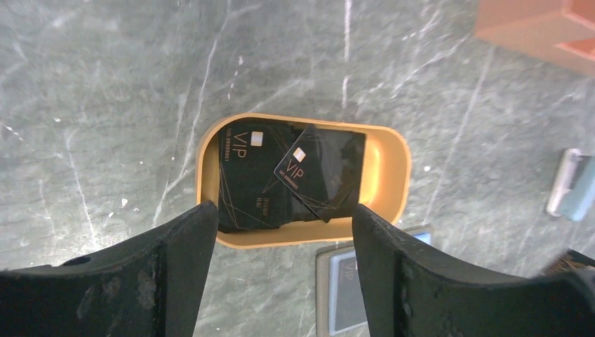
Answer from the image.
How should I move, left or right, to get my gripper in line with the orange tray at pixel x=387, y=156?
right
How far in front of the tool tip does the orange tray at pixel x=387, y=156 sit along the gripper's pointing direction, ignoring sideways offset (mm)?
122 mm
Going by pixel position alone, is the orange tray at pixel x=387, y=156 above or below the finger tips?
above
